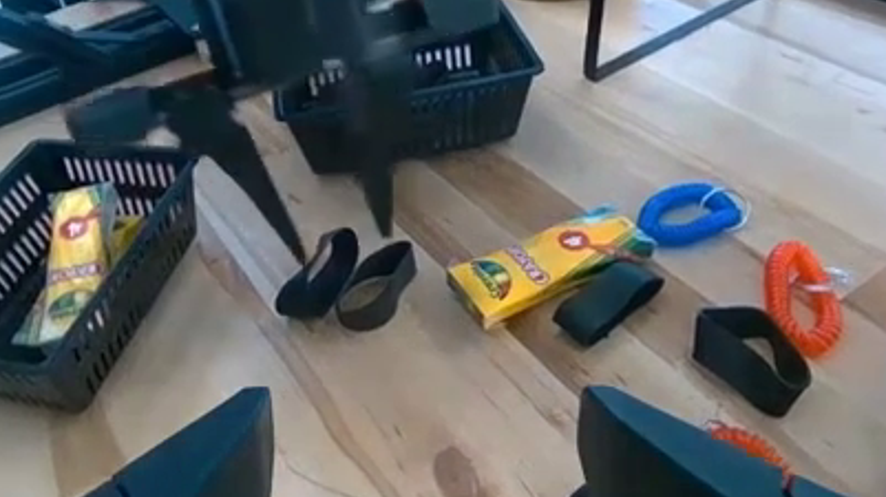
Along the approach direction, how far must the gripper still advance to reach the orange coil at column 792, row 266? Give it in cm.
approx. 22.9 cm

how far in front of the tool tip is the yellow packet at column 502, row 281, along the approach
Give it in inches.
approx. 9.0 in

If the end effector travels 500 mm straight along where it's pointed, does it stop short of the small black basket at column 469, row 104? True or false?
false

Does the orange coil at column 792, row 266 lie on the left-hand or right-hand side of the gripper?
right

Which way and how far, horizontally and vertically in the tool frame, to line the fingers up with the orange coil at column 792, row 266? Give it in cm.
right: 19.0 cm and down: 5.5 cm

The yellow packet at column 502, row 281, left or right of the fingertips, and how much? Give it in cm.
right: 5.1 cm

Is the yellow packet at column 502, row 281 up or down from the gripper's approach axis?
down

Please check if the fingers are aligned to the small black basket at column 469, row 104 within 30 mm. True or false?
false

